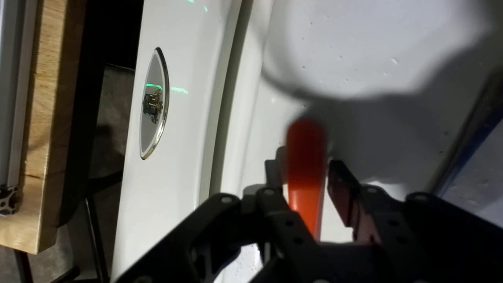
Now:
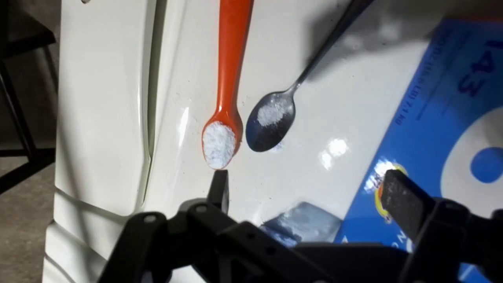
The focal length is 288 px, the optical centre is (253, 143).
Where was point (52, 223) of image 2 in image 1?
out of view
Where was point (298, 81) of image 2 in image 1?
hidden
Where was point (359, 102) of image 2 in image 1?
out of view
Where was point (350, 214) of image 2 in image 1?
out of view
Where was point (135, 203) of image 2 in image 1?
out of view
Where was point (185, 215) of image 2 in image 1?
on the gripper
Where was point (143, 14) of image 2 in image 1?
[202, 165]
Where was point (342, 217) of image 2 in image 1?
out of view
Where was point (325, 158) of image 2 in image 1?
out of view
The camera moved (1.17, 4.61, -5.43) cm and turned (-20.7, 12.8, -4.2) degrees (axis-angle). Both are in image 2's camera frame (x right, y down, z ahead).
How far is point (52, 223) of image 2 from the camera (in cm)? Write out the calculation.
In image 1: out of view, so can't triangulate
Estimated depth ≈ 39.5 cm
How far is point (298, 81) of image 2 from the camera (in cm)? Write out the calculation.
In image 1: hidden, so can't triangulate
Estimated depth ≈ 25.6 cm
